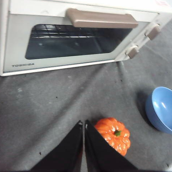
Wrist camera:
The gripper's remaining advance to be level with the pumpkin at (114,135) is 0.166 metres.
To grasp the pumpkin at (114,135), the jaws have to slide right.
